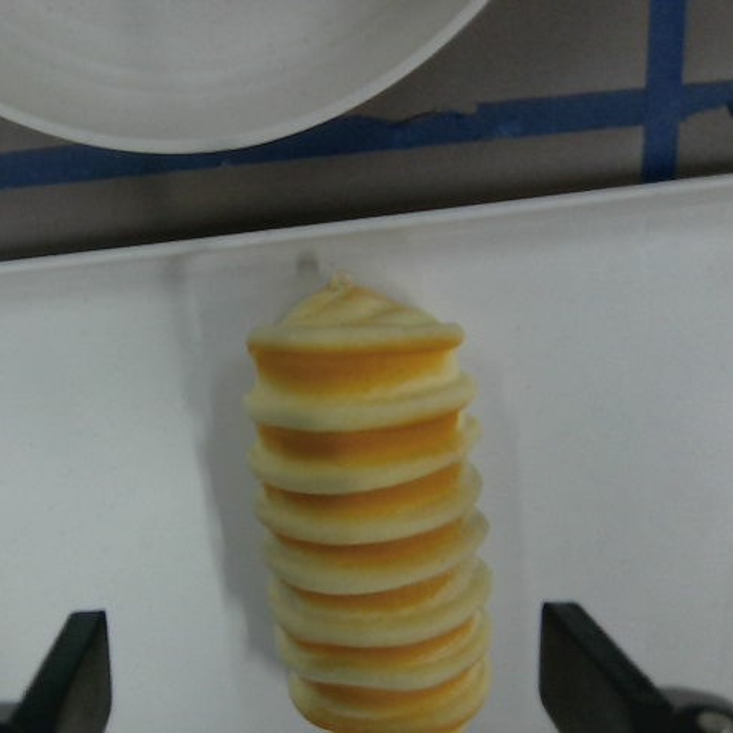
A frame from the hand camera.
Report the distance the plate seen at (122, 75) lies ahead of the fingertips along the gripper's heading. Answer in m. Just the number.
0.037
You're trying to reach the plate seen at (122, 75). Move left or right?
left
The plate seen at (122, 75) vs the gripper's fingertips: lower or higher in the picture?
higher
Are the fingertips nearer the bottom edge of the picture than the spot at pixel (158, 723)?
no
